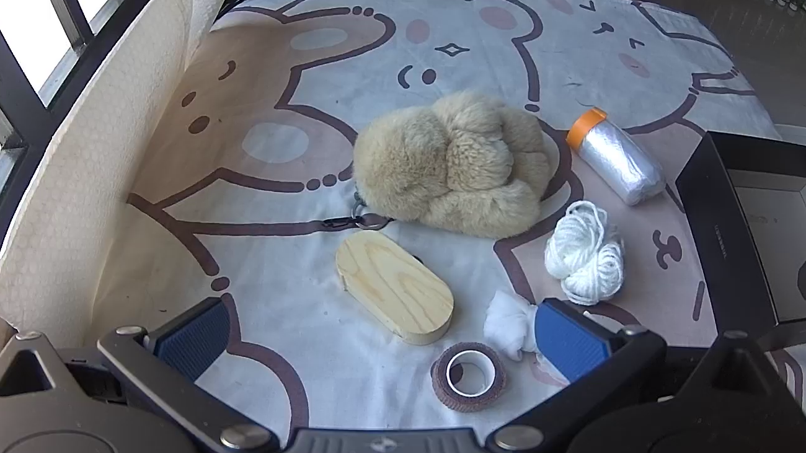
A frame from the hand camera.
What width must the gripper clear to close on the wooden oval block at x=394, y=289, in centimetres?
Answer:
Probably around 4.8 cm.
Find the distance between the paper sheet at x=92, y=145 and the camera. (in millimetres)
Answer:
Around 280 mm.
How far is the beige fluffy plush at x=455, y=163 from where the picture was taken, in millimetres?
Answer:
The depth is 315 mm.
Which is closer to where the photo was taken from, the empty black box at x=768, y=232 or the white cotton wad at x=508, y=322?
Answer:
I'd say the white cotton wad.
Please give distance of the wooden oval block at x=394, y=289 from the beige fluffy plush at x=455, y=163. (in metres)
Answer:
I'd say 0.095 m.
